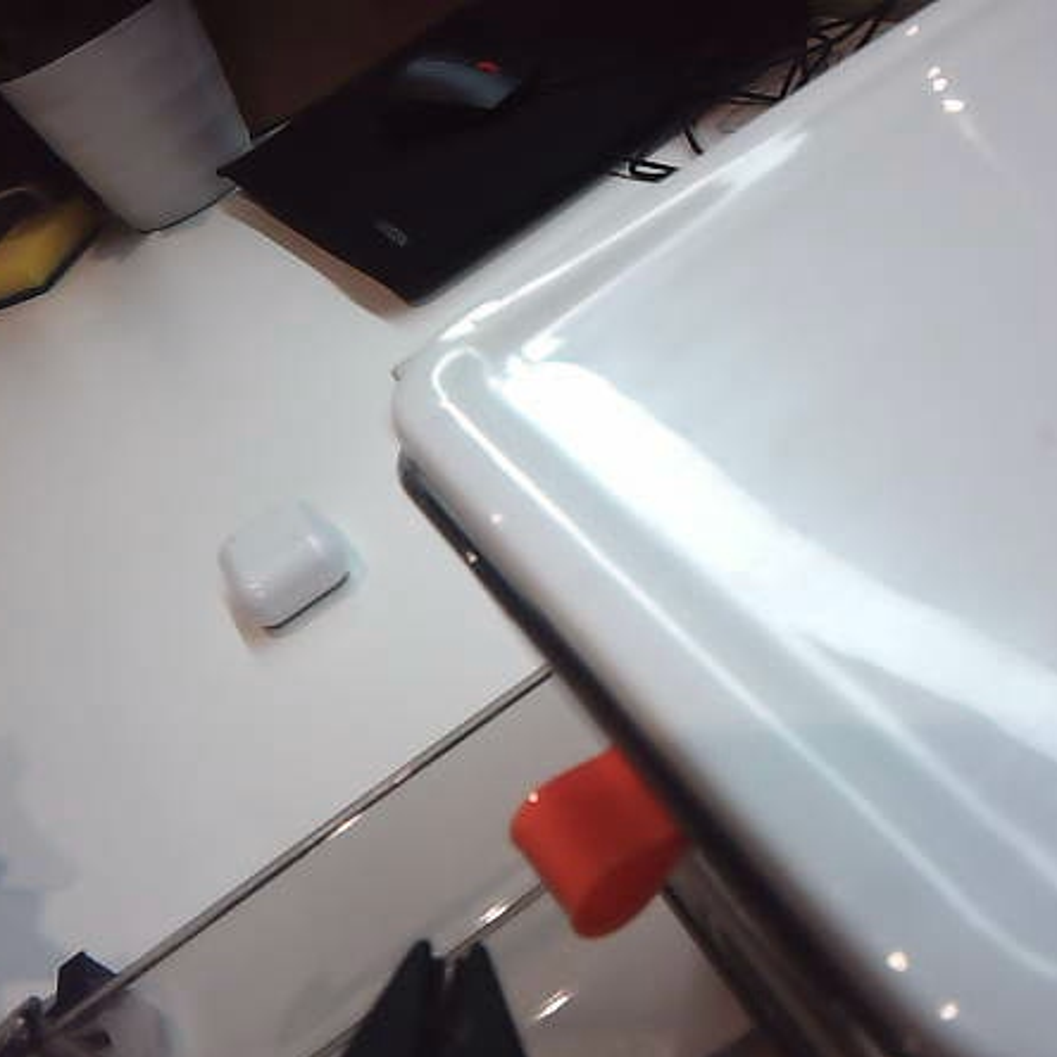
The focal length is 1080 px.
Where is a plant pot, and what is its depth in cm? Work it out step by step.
Pixel: (136, 108)
Endpoints: (70, 163), (222, 79)
Size in the image = √((222 - 70)² + (163 - 79)²) = 174 px
Real size ≈ 13.2 cm
Depth = focal length · real size / size in the image = 1080 · 13.2 / 174 = 81.9 cm
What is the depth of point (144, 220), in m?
0.843
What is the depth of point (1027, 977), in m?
0.065
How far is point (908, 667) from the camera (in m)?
0.083
